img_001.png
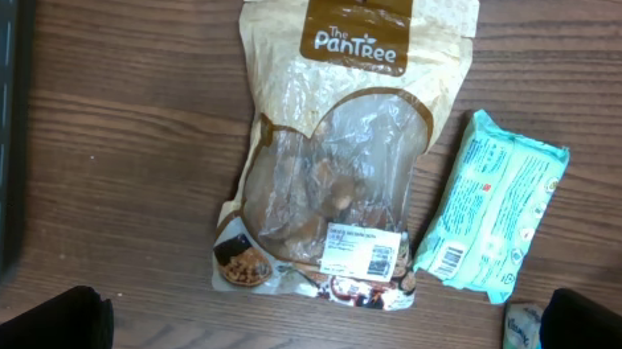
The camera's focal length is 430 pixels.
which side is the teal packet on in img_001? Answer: Right.
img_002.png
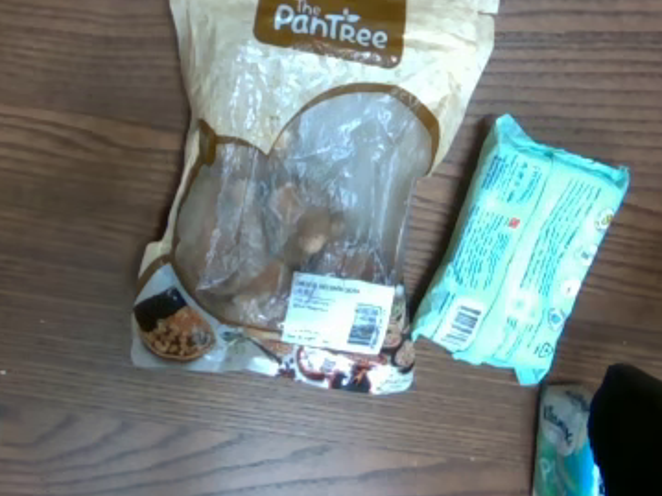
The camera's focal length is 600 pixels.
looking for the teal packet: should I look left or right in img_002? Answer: Right.
